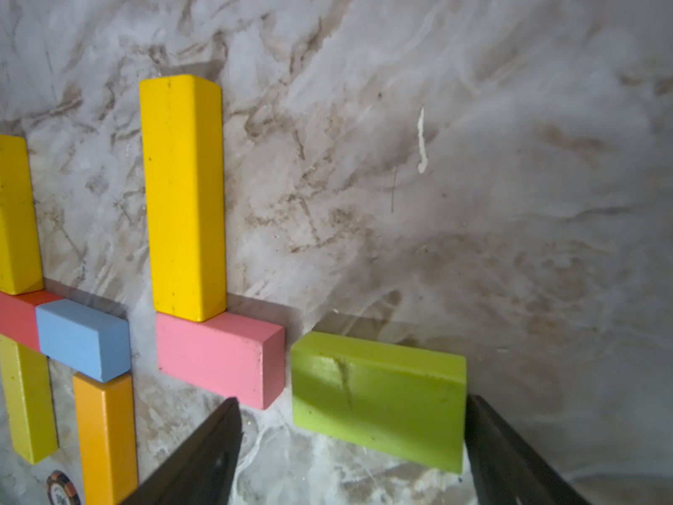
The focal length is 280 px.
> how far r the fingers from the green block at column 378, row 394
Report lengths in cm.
about 1 cm
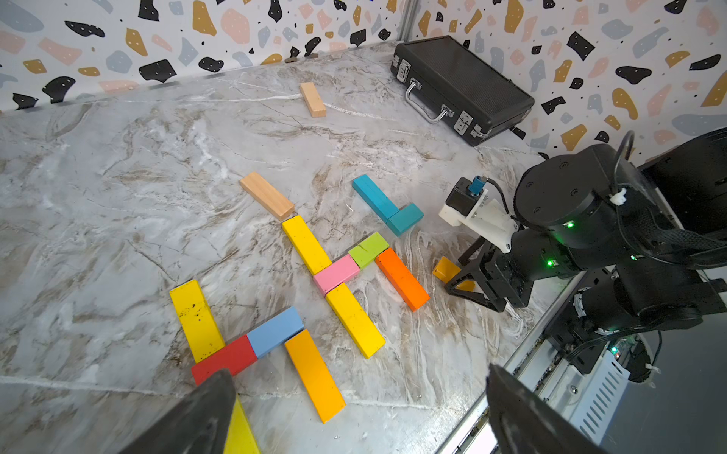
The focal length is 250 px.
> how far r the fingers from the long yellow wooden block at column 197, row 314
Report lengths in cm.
about 27 cm
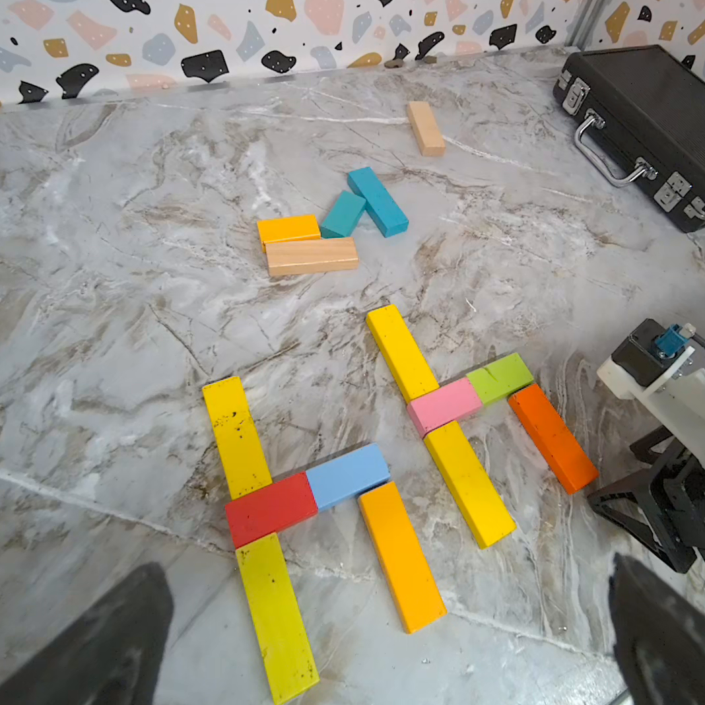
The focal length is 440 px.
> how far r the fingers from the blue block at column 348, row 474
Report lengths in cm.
about 25 cm
